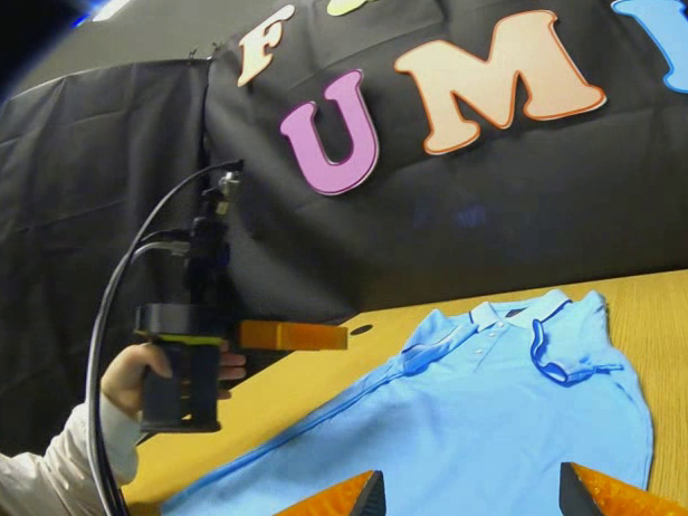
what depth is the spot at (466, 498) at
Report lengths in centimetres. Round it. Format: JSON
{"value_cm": 18}
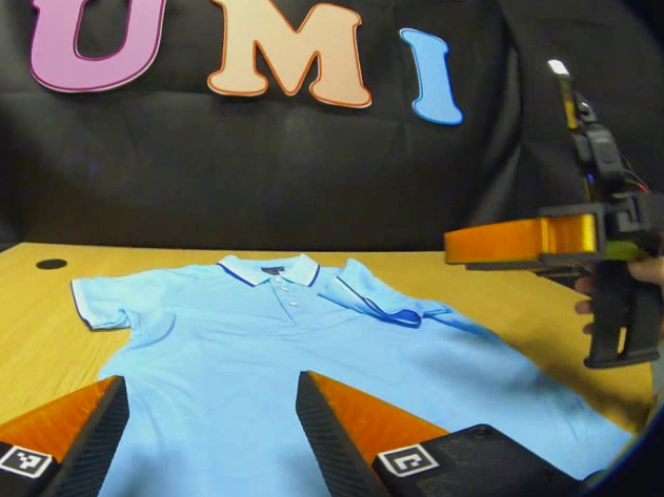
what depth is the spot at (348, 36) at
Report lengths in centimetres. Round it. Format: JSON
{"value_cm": 59}
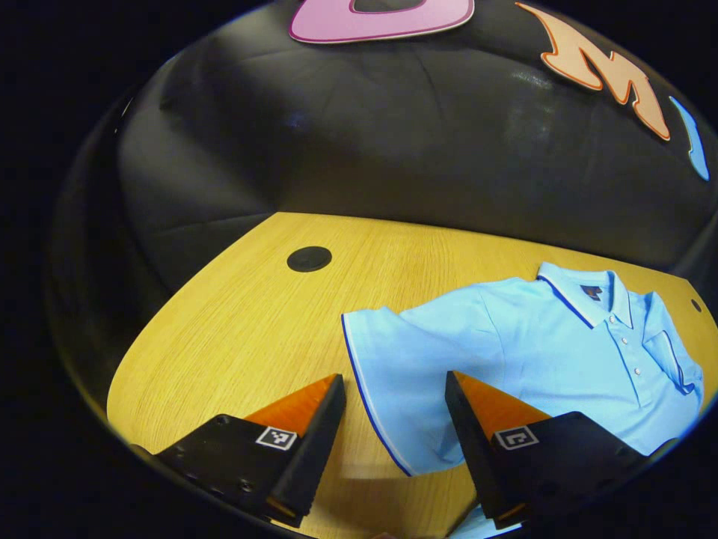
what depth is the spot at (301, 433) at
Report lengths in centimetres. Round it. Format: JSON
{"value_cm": 7}
